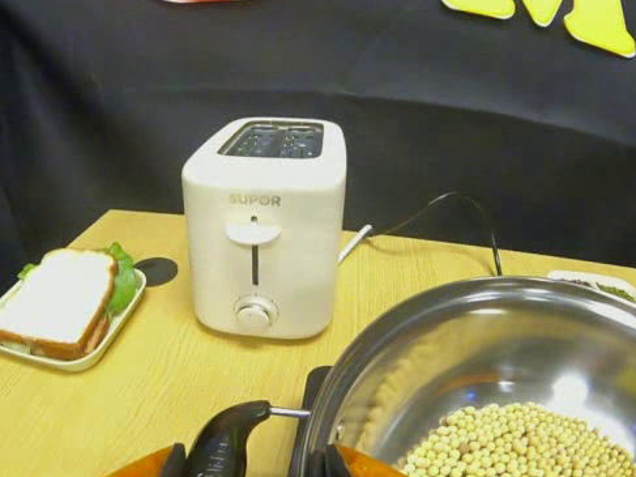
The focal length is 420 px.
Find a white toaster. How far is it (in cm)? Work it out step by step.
Position in the image: (268, 167)
Edge pixels: (187, 228), (341, 228)
Size in pixels = 341 - 187 = 154 px
Actual size ~ 11.0 cm
Distance from the camera = focal length * actual size / size in pixels = 420 * 11.0 / 154 = 30.0 cm
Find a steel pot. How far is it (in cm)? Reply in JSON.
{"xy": [495, 340], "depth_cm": 22.4}
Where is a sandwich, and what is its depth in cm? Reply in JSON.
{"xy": [77, 288], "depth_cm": 33.8}
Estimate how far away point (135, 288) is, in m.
0.376
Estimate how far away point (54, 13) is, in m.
0.451
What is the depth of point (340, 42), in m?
0.469
